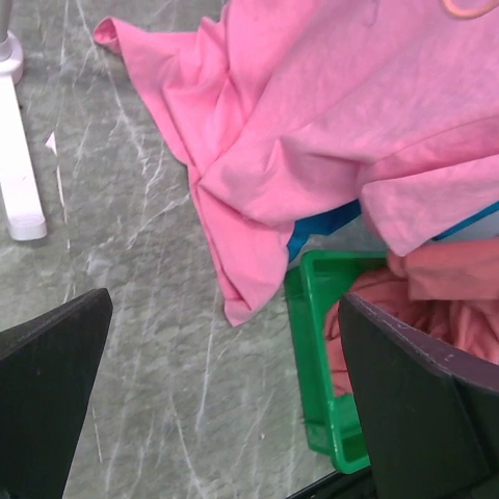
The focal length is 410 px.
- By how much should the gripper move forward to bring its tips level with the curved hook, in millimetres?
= 152
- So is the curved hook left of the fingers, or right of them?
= right
